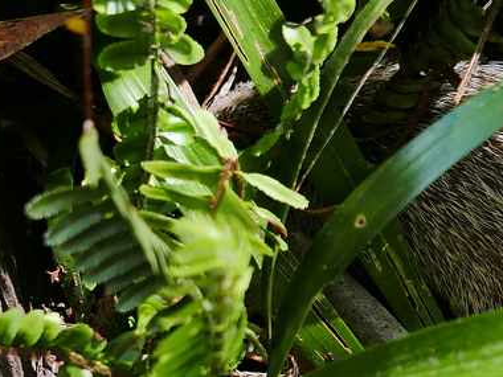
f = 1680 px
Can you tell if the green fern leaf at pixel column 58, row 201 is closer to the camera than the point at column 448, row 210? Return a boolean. true
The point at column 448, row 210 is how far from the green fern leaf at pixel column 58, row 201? 0.299 metres
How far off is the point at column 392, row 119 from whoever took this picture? 0.981 metres
